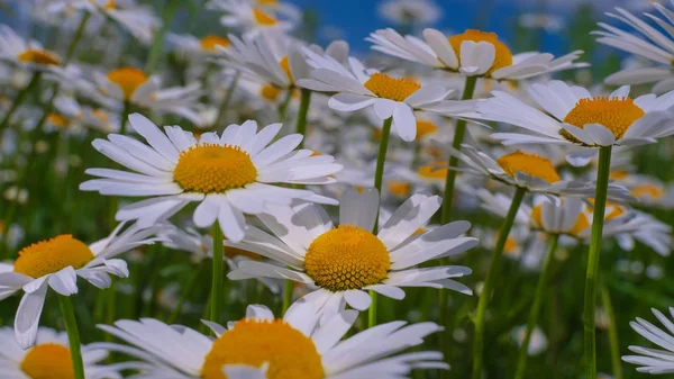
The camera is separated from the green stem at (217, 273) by 22.0 cm.
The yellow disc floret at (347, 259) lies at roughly 22.3 cm from the camera.
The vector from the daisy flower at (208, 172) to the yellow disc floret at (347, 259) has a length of 3.4 cm.
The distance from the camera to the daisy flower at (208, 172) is 22.4 cm.
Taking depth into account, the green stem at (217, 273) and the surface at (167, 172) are 2.8 cm apart.
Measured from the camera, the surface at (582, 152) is 23.3 cm away.
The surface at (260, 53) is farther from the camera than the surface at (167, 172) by 6.5 cm.
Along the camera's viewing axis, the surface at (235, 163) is 22.7 cm out.
